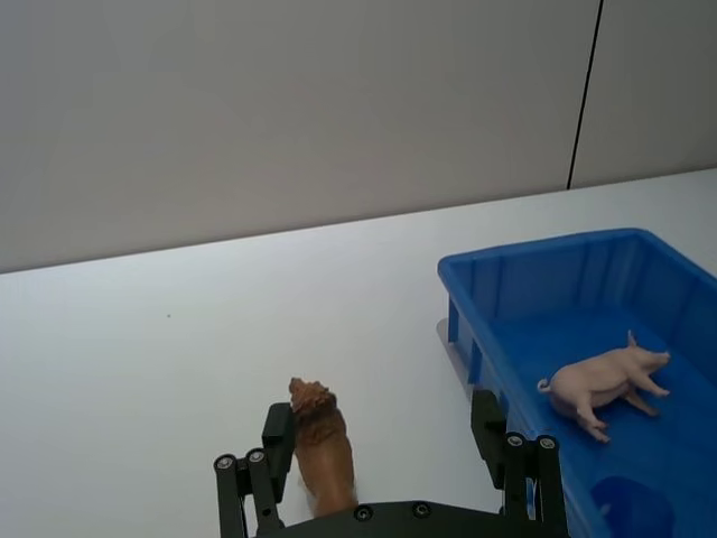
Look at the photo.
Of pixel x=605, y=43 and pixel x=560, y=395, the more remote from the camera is pixel x=605, y=43.
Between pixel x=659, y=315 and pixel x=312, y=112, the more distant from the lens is pixel x=312, y=112.
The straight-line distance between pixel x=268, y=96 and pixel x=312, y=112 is 5 centimeters.
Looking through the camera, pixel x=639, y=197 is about 55 centimeters away.
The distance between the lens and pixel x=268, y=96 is 48 centimeters.
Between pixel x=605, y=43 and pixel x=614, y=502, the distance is 50 centimeters.
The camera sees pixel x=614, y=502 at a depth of 21 centimeters.
